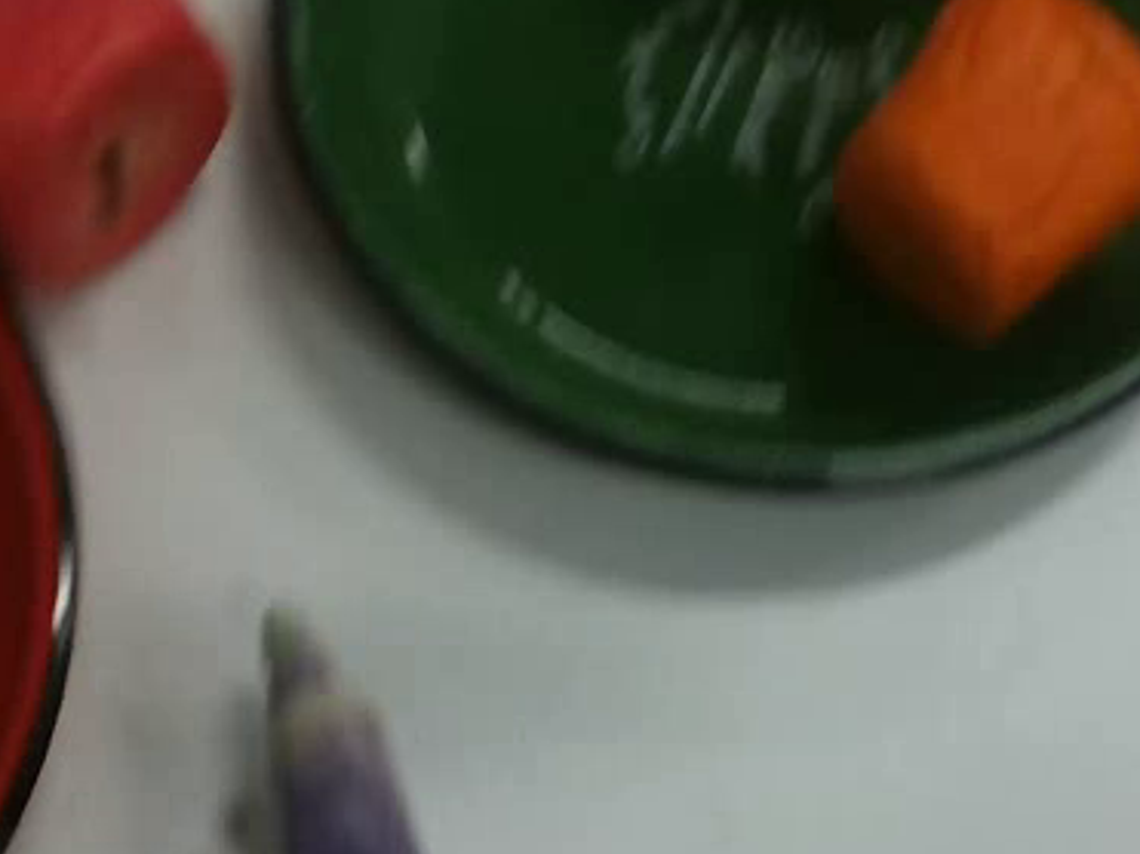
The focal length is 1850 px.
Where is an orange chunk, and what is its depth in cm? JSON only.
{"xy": [1012, 136], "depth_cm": 36.5}
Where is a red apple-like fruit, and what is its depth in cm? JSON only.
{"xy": [38, 78], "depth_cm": 36.9}
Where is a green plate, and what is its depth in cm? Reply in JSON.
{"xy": [711, 250], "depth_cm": 42.2}
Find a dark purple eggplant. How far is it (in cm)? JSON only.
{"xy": [354, 827], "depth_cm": 35.1}
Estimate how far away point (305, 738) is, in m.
0.359
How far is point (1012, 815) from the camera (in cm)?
38.3
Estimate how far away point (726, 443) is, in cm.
37.7
